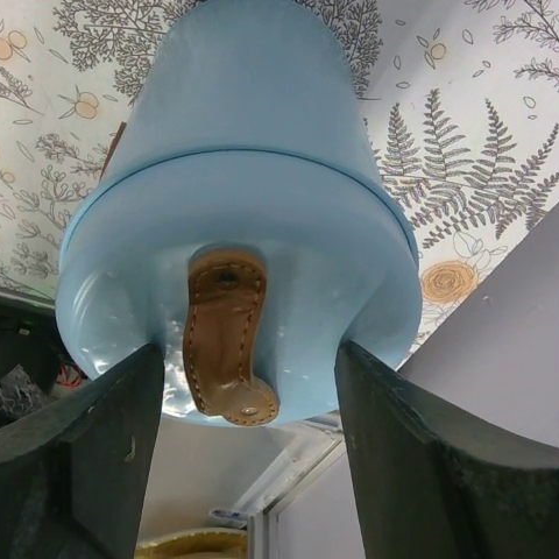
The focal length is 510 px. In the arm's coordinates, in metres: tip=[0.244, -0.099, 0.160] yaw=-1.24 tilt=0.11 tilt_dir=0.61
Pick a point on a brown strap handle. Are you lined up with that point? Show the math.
Brown strap handle: at (225, 327)
Where the gripper would land: (248, 347)
Gap right in the picture ≈ -0.005 m
Gap up in the picture ≈ 0.027 m
Picture right, in the arm's axes = (cos(yaw), sin(yaw)) = (cos(-1.24), sin(-1.24)) = (0.325, -0.946)
Picture up, in the arm's axes = (-sin(yaw), cos(yaw)) = (0.946, 0.325)
Move = gap right * picture right + gap up * picture up = -0.005 * (0.325, -0.946) + 0.027 * (0.946, 0.325) = (0.024, 0.014) m
Goal = tip + move = (0.244, -0.099) + (0.024, 0.014) = (0.268, -0.085) m
Distance to move = sqrt(0.024^2 + 0.014^2) = 0.028 m
Lined up (within 0.02 m)? 0.028 >= 0.02, so no
